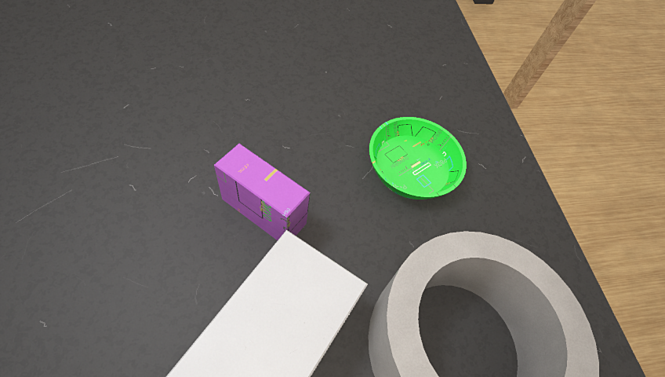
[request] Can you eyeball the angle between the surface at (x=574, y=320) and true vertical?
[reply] 90°
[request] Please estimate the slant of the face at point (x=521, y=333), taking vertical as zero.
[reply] 0°
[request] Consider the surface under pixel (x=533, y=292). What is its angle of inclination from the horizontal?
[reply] 90°
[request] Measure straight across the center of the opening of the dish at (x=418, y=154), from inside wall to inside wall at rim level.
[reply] 68 mm
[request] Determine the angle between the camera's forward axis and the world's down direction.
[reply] 32°
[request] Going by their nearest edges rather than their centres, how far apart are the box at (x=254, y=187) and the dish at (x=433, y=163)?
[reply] 60 mm
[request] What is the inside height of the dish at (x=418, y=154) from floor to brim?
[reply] 13 mm
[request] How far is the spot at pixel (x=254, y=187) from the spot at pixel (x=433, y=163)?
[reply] 145 mm
